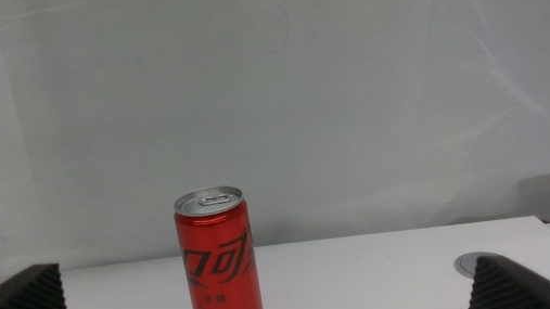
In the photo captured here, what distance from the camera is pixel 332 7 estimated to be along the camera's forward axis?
558mm

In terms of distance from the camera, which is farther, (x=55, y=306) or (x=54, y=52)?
(x=54, y=52)

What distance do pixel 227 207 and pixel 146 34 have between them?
10.97 inches

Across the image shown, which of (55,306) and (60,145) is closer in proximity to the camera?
(55,306)

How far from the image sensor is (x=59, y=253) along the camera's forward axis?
1.989 feet

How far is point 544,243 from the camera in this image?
54.8cm

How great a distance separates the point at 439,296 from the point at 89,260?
0.42 m

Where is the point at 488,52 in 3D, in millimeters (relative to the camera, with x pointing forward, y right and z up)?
(599, 250, 119)

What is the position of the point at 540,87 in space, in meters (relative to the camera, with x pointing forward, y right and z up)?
(0.621, 0.321, 0.081)

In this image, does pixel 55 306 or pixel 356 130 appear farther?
pixel 356 130

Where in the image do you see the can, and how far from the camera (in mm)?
(221, 279), 357 mm

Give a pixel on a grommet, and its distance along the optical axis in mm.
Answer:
(467, 262), 520 mm

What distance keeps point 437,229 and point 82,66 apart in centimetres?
45.8

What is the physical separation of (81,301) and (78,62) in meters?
0.27

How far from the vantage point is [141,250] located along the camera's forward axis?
0.62 m

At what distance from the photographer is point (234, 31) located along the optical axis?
55.4cm

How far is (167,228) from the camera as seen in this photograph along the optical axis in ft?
2.01

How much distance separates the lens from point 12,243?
0.60m

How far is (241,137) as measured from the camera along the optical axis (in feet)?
1.94
